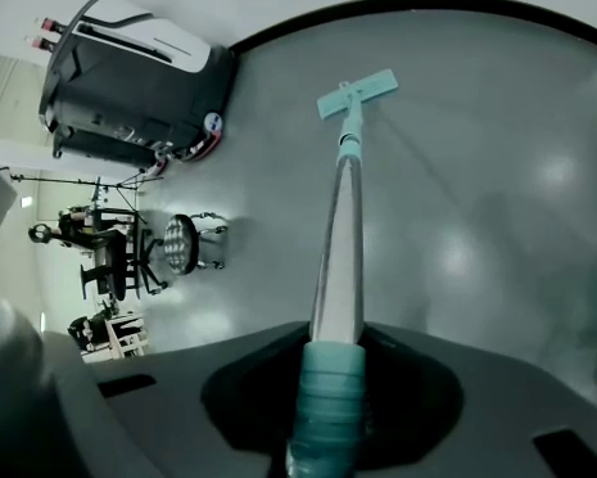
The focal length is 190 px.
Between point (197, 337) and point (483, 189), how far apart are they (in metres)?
1.98

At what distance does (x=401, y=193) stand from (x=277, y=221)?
566 mm

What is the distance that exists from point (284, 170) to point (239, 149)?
0.39 meters

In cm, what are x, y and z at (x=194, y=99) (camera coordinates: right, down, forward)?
(-65.6, -79.9, 96.2)

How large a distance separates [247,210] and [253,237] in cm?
15.1

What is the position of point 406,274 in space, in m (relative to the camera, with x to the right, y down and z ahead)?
(0.384, 0.135, 0.628)

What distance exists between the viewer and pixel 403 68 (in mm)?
567

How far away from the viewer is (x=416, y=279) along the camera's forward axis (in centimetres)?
60.9

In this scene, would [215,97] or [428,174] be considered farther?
[215,97]

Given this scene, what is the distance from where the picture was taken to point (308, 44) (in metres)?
0.81

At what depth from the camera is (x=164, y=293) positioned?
173.0 centimetres

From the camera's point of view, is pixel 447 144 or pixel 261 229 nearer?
pixel 447 144

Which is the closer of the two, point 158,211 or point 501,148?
point 501,148

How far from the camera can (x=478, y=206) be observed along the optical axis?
47.7 cm

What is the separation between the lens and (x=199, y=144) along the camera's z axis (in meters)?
1.13

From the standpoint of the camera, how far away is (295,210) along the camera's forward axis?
34.42 inches

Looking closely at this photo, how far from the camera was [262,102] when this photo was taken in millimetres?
988
